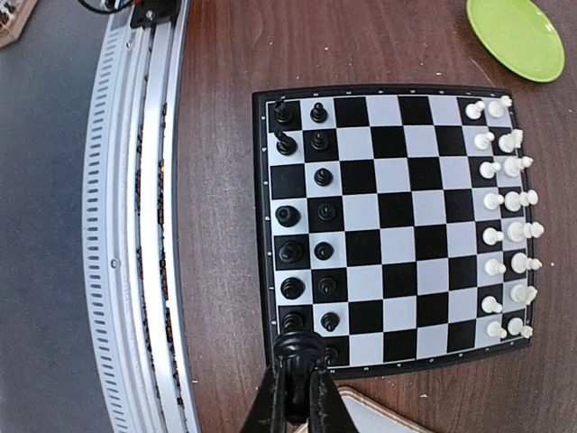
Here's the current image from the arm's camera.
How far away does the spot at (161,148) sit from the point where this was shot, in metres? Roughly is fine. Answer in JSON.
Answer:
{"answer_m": 0.31}
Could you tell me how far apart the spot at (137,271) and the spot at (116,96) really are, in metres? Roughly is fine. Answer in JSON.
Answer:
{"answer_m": 0.21}
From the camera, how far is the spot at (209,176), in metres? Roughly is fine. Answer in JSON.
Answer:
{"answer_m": 0.30}
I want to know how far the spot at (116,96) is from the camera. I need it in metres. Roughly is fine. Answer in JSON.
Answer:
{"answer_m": 0.31}
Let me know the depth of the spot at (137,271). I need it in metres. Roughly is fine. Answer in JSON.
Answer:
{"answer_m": 0.30}
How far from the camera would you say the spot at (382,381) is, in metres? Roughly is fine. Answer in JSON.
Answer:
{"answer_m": 0.27}
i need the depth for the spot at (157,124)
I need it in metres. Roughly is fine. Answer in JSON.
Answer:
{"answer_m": 0.31}
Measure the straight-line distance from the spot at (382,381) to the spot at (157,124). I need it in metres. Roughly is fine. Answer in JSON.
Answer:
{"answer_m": 0.36}
